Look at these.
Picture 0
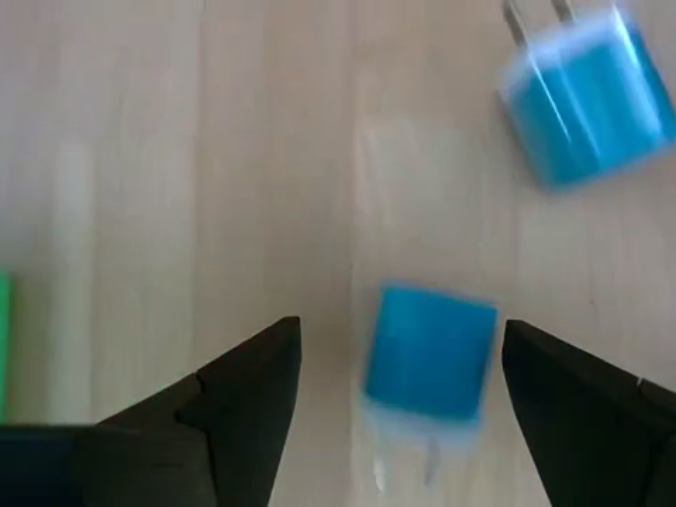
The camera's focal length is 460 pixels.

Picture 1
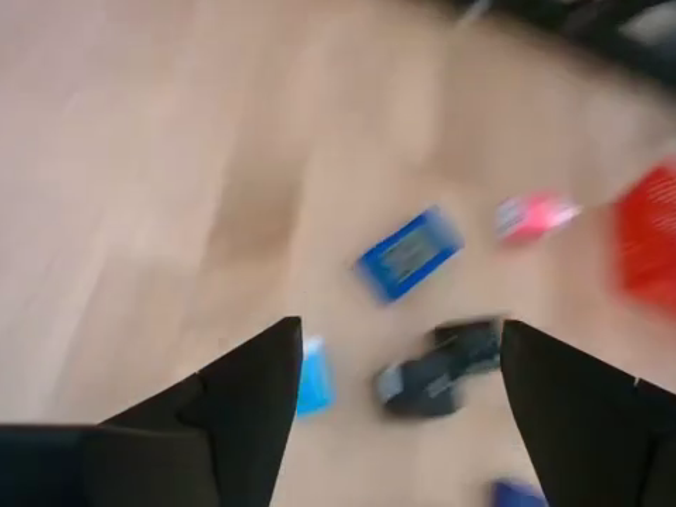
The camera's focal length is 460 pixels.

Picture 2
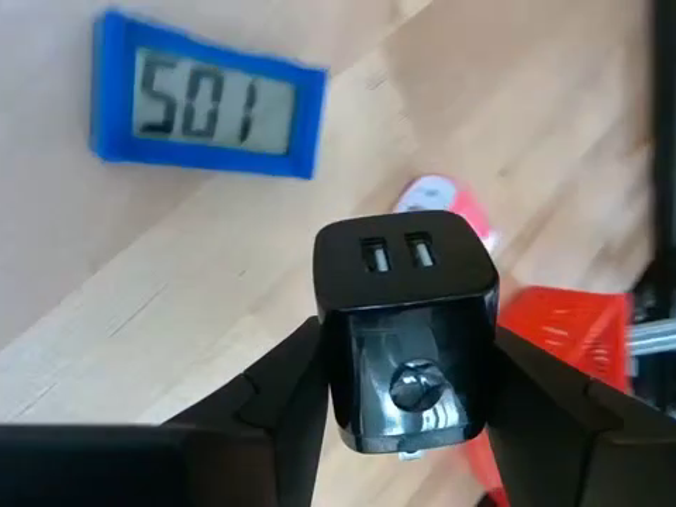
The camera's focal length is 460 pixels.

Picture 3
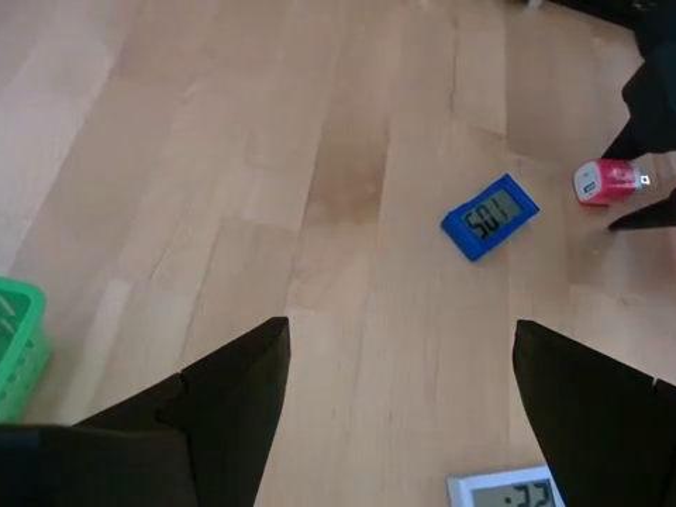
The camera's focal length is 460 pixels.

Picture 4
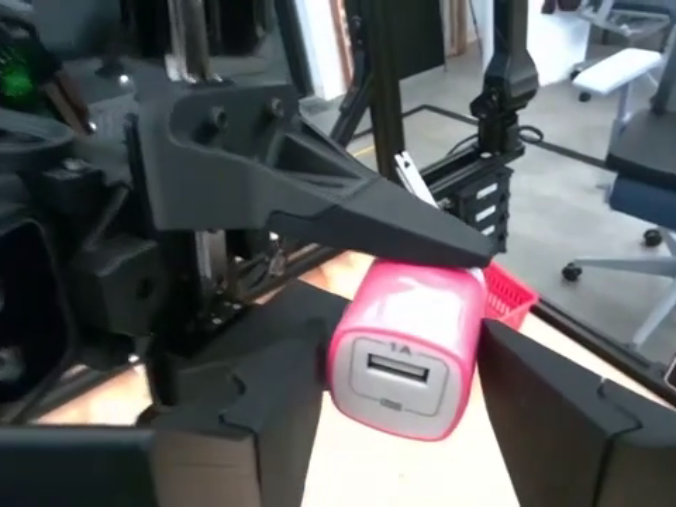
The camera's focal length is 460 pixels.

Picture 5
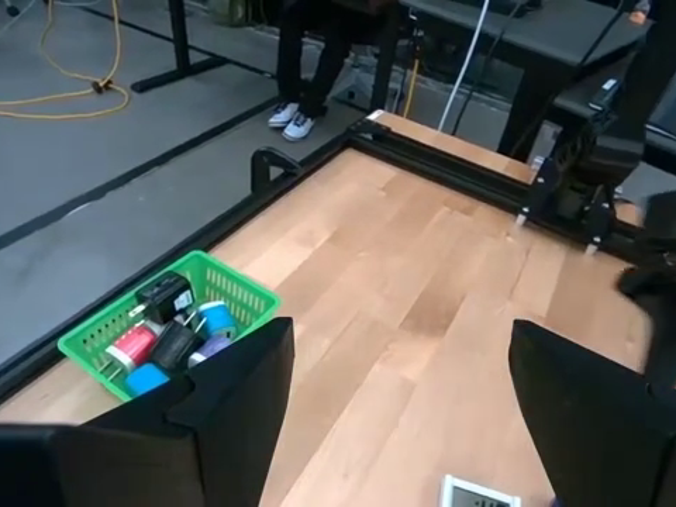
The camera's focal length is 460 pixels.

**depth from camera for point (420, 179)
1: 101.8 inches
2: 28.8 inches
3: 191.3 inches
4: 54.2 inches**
2

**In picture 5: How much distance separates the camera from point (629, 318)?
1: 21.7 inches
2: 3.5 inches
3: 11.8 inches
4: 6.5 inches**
1

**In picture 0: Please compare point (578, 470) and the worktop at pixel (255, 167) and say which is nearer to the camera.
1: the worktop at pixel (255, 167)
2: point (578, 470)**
2

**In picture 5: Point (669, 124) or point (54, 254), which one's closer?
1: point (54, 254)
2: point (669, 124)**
2

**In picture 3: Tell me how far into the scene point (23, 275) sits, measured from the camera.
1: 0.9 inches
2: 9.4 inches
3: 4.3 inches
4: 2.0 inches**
2

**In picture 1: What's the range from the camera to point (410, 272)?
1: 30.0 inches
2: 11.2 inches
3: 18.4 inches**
2

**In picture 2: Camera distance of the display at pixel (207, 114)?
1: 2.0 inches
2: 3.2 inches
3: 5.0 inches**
3

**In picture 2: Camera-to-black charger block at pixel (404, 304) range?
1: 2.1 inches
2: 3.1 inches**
2

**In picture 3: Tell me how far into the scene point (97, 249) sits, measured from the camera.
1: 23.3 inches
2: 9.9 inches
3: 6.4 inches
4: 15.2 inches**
2

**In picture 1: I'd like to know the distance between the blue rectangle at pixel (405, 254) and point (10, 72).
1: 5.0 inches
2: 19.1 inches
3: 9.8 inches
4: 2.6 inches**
3

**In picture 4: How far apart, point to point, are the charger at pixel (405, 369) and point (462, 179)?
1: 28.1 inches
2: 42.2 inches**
1

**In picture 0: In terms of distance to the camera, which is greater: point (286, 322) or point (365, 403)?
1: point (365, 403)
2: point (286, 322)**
1

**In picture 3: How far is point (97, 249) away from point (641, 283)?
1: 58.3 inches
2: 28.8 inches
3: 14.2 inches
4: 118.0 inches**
3

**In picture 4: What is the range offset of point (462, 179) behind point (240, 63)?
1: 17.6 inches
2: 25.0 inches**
2

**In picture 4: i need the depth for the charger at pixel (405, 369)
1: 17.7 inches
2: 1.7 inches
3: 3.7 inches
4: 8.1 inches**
3

